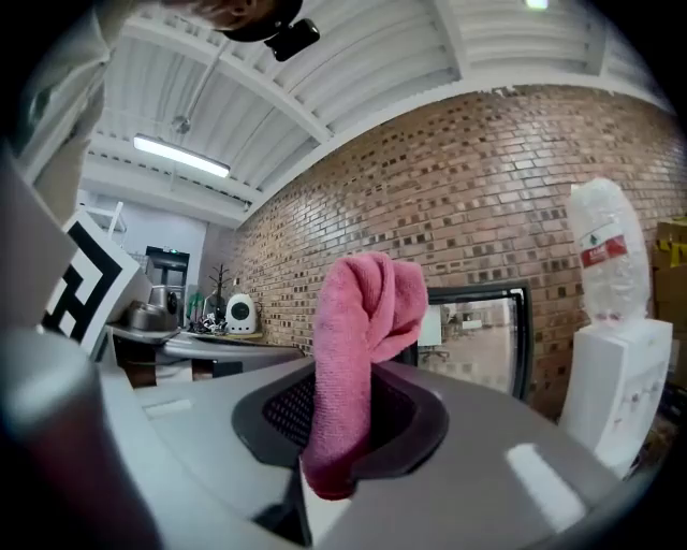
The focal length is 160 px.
Prompt: Find the real distance, not the image one, between the spot at pixel (342, 284) and the spot at pixel (478, 225).
Response: 0.885 m

Prompt: Quick one: depth of the spot at pixel (478, 225)?
Response: 0.643 m

Prompt: The spot at pixel (342, 284) is how far from the camera?
Response: 0.094 m

